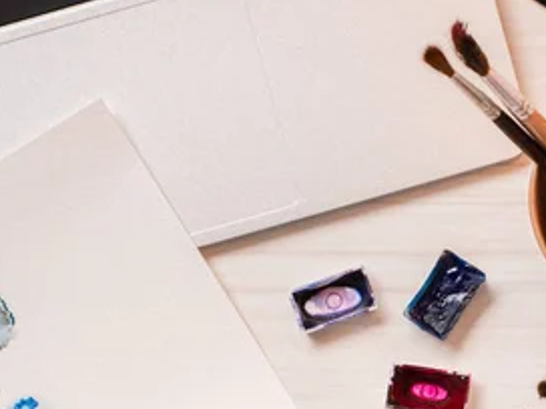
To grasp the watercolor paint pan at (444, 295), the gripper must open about 1.7 centimeters.
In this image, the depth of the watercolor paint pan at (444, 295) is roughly 61.9 centimeters.
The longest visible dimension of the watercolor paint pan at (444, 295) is 2.8 centimeters.
